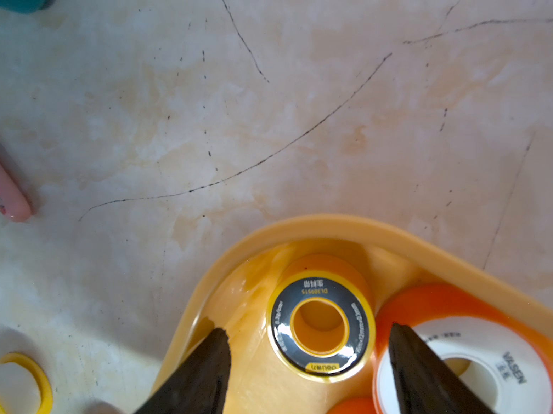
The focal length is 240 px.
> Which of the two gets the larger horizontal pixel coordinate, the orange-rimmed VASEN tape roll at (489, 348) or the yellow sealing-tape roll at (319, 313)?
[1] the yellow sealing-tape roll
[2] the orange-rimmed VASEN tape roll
2
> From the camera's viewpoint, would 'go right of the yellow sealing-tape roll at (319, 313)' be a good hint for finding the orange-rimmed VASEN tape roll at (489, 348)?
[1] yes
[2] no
1
